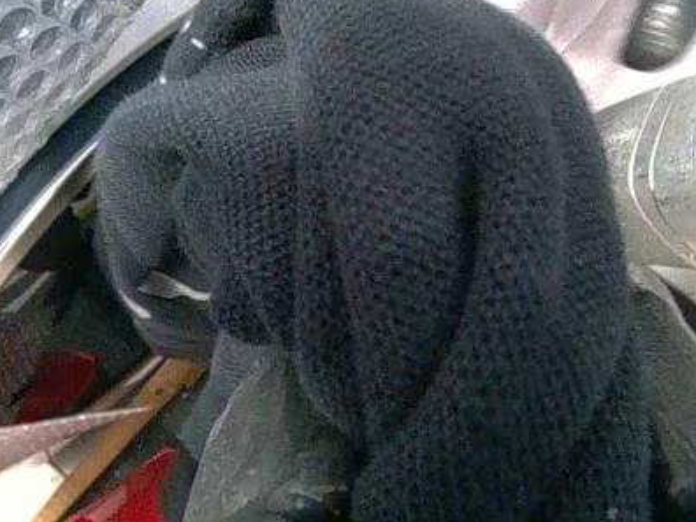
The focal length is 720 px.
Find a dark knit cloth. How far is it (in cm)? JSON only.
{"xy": [371, 153], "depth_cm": 5.9}
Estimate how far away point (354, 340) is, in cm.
5.9
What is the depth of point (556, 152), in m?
0.061
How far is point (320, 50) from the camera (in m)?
0.064
